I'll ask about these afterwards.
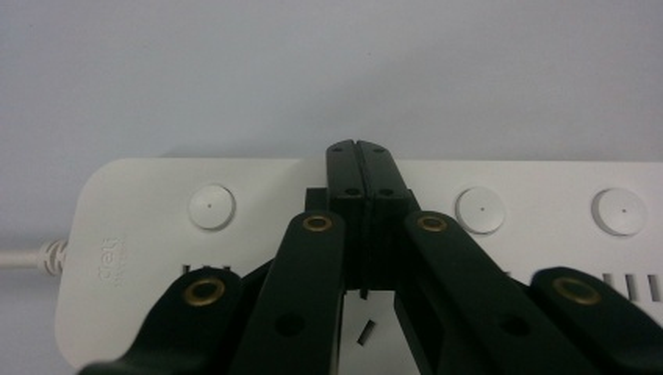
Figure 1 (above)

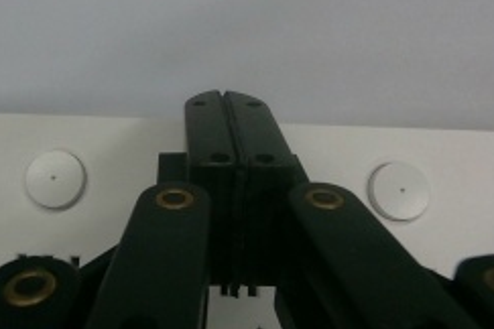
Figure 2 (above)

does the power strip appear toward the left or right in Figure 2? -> Right
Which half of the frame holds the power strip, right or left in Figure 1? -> Left
